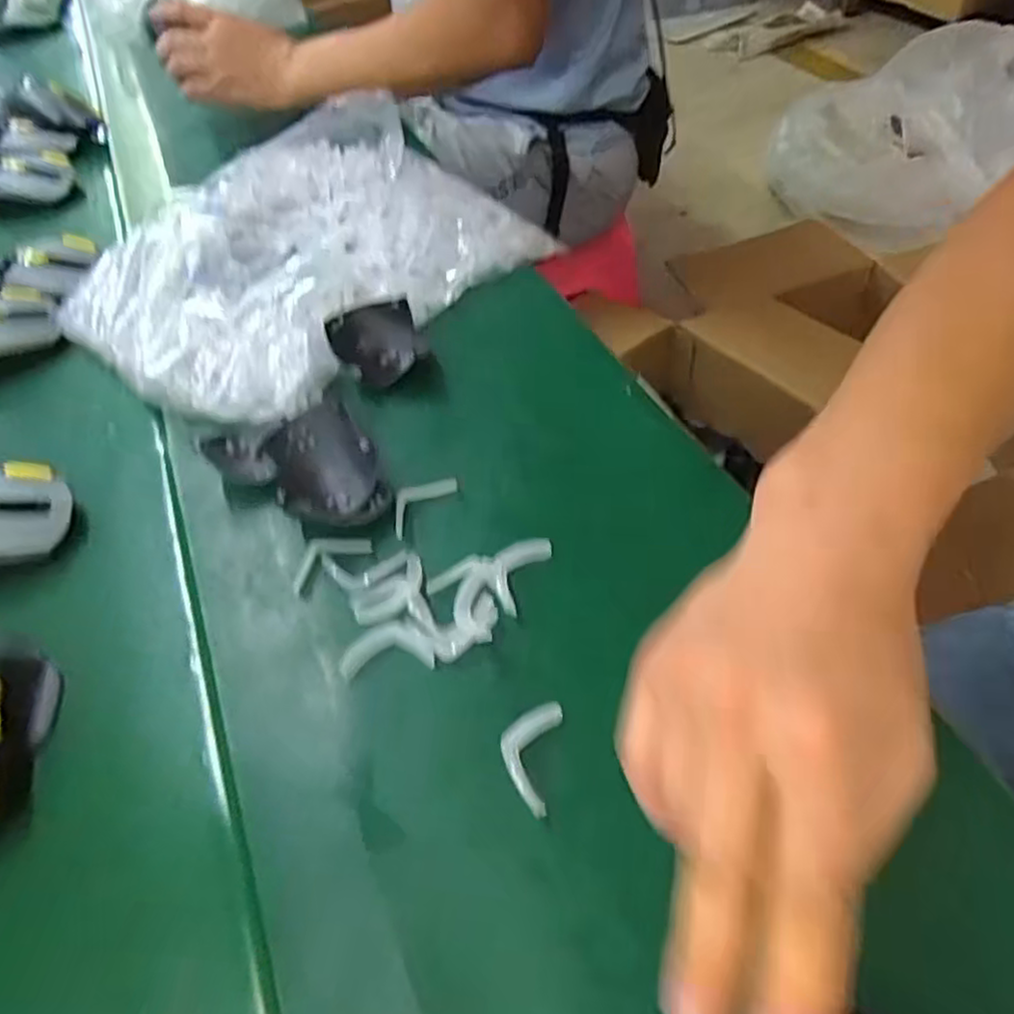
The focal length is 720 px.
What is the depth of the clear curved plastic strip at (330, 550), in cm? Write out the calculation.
Opposite edges: (292, 587), (370, 540)
Real size ≈ 5.1 cm
Size in the image = √((370 − 292)² + (587 − 540)²) = 91 px
Depth = focal length × real size / size in the image = 720 × 5.1 / 91 = 40.4 cm
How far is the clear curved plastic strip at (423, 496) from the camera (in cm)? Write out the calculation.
Opposite edges: (394, 533), (456, 480)
Real size ≈ 4.8 cm
Size in the image = √((456 − 394)² + (533 − 480)²) = 82 px
Depth = focal length × real size / size in the image = 720 × 4.8 / 82 = 42.1 cm
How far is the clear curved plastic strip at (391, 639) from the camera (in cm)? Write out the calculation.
Opposite edges: (339, 663), (435, 650)
Real size ≈ 4.8 cm
Size in the image = √((435 − 339)² + (663 − 650)²) = 97 px
Depth = focal length × real size / size in the image = 720 × 4.8 / 97 = 35.6 cm
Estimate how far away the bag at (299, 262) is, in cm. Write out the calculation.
Opposite edges: (58, 319), (556, 246)
Real size ≈ 39.2 cm
Size in the image = √((556 − 58)² + (319 − 246)²) = 503 px
Depth = focal length × real size / size in the image = 720 × 39.2 / 503 = 56.1 cm
